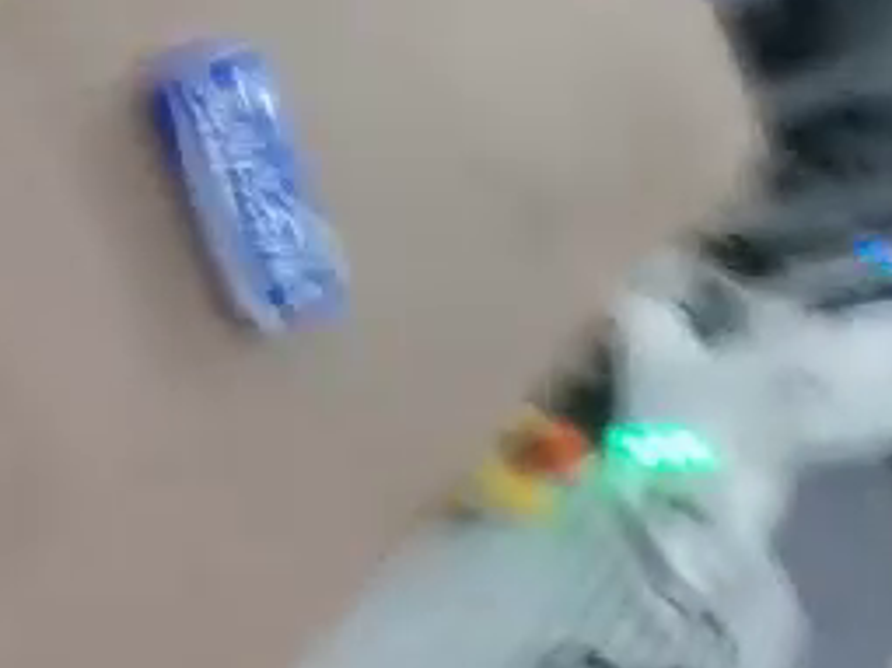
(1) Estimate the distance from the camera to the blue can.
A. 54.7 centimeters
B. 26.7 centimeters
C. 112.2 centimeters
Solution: A.
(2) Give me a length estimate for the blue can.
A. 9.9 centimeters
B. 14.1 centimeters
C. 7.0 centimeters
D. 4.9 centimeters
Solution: B.
